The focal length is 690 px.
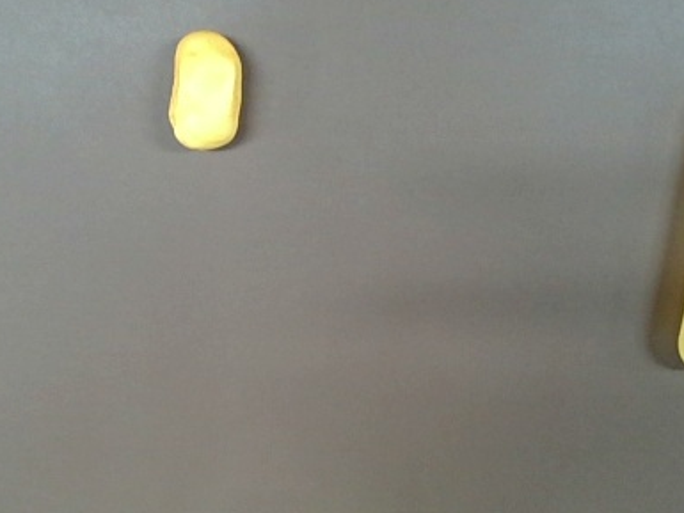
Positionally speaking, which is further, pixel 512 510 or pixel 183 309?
pixel 512 510

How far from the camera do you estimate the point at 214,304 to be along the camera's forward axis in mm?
633

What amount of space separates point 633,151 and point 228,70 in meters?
0.348

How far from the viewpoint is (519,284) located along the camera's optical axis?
63.8cm

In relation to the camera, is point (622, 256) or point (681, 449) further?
point (681, 449)

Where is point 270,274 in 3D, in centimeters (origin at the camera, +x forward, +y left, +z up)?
(62.8, 6.6, -1.7)

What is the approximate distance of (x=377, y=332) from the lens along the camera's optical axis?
64.4 centimetres

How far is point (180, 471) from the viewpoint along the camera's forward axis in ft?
2.197

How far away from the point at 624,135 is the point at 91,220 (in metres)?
0.470

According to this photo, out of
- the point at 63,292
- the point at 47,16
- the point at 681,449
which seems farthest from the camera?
the point at 681,449

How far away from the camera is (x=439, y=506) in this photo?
686 mm

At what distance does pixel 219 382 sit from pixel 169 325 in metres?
0.073

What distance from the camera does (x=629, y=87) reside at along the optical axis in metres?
0.604

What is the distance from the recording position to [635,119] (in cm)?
61.0

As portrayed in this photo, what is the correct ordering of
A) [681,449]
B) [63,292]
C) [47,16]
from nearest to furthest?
[47,16] < [63,292] < [681,449]

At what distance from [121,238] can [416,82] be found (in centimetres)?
29.3

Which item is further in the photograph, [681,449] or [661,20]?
[681,449]

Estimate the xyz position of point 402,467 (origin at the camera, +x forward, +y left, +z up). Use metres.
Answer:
(0.675, -0.059, -0.209)

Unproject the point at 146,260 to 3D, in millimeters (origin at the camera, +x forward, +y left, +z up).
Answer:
(621, 180, -3)

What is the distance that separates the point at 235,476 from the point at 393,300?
239 mm

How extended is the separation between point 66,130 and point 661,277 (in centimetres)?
54.4

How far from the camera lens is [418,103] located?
1.972 ft

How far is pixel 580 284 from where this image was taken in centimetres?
64.0
